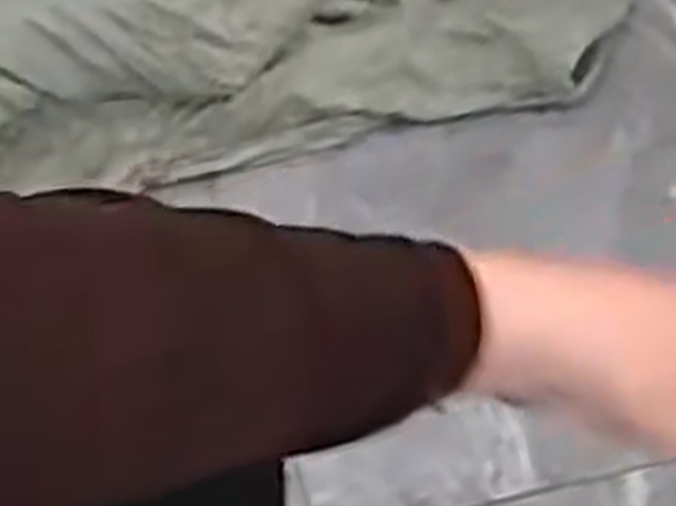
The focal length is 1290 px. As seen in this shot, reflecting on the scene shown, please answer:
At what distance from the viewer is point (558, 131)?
110.3 cm

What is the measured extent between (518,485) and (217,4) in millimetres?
444

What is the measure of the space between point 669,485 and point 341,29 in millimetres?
483

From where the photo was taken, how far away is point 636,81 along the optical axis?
113.5 cm

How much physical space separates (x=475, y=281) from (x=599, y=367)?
0.148ft

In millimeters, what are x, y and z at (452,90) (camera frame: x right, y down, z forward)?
(96, -137, 1077)

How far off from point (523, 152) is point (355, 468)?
36.3cm

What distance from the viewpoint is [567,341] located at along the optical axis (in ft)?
1.180

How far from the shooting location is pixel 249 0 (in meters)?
1.057

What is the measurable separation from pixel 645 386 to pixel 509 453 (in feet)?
1.758

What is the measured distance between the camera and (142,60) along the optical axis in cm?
98.2

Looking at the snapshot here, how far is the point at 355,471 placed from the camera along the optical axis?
862 millimetres

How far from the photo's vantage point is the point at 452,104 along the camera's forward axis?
3.559 feet

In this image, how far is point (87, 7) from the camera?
954mm

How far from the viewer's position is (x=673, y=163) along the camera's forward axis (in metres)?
1.088

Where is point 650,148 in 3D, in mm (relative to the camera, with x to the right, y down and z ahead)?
(265, -89, 1093)

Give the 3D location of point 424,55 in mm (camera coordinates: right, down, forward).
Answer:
(73, -167, 1078)

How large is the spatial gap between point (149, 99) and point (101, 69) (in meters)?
0.089
